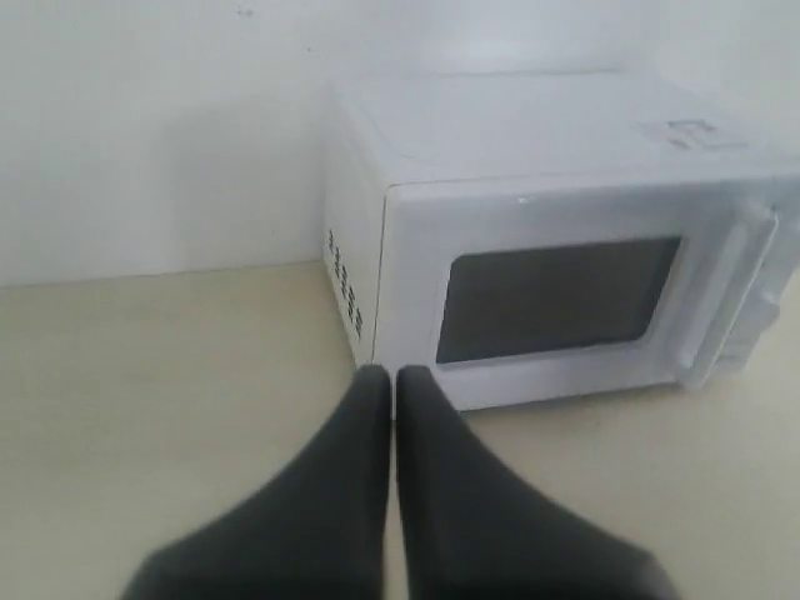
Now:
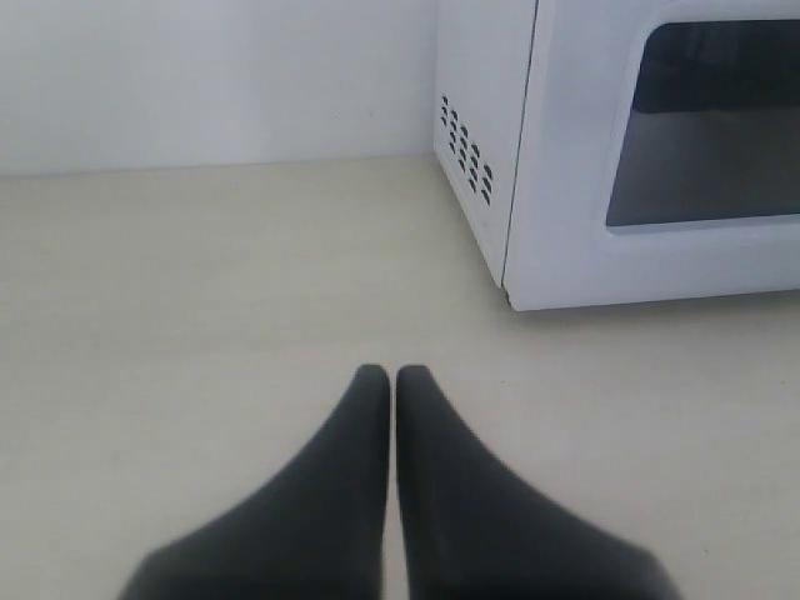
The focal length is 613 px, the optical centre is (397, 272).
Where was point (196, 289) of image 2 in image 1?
[130, 400]
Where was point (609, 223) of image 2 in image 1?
[438, 361]
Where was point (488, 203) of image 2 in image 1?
[358, 336]
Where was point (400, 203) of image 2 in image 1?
[295, 310]
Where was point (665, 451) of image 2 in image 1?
hidden
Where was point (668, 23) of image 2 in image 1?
[465, 253]
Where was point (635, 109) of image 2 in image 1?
[449, 296]
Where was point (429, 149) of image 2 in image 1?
[320, 256]
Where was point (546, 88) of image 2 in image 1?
[390, 288]
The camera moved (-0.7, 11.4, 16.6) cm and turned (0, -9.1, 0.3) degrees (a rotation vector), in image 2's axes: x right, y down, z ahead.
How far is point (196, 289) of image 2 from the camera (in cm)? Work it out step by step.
Same point in image 1: (130, 400)
Lens distortion: small
Corrected for the turn = (130, 400) rotated by (0, 9.1, -0.3) degrees = (240, 394)
Shift in y = 394 - 289 = 105 px
Pixels from centre = 394 - 272 = 122 px
Depth = (focal length · move down - pixels from centre · move ahead) / shift = (613 · 11.4 - 122 · 16.6) / 105 = (6988.2 - 2025.2) / 105 = 4963 / 105 = 47.3 cm
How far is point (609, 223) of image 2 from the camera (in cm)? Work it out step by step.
Same point in image 1: (438, 361)
Lens distortion: small
Corrected for the turn = (438, 361) rotated by (0, 9.1, -0.3) degrees = (538, 363)
Shift in y = 363 - 223 = 140 px
Pixels from centre = 363 - 272 = 91 px
Depth = (focal length · move down - pixels from centre · move ahead) / shift = (613 · 11.4 - 91 · 16.6) / 140 = (6988.2 - 1510.6) / 140 = 5477.6 / 140 = 39.1 cm
